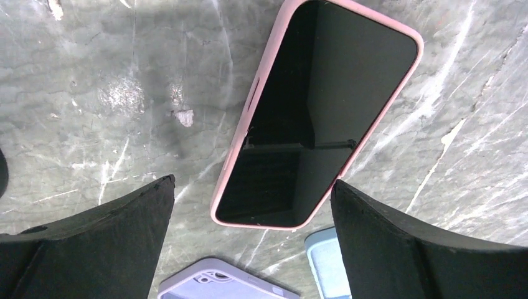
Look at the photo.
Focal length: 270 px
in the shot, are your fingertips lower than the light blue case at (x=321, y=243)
No.
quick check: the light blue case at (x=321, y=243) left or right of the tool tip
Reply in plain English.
Going by the photo, right.
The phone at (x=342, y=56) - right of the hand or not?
yes
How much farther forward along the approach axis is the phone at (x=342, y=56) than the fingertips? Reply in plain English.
The phone at (x=342, y=56): 34 mm.
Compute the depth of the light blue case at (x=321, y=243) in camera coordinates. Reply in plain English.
That's 229 mm.
